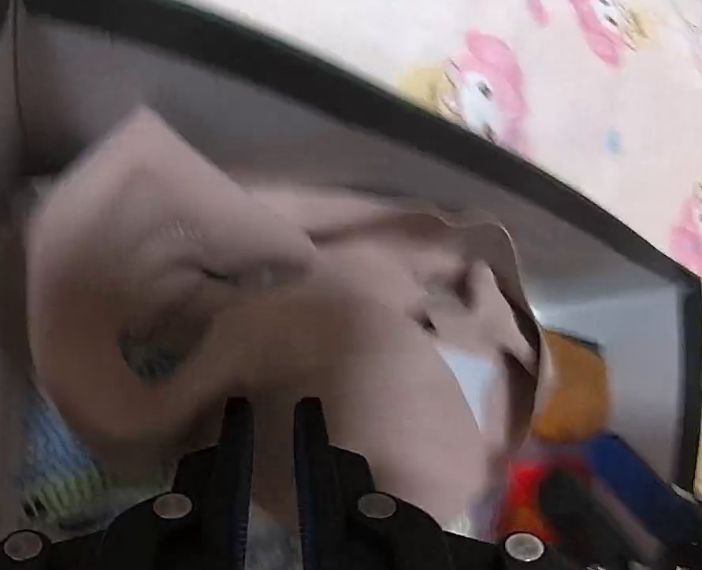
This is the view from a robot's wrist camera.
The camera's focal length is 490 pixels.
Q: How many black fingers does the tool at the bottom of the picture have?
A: It has two black fingers.
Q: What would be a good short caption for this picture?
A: Gripper above a crumpled beige cloth in a box
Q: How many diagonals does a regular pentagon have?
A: Five diagonals
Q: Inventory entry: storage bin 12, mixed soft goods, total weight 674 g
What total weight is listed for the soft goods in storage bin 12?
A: The listed total weight is 674 g.
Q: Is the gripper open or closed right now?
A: The gripper is open, with a gap between its fingertips.
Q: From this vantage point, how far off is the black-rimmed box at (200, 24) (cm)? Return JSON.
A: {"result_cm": 8.4}
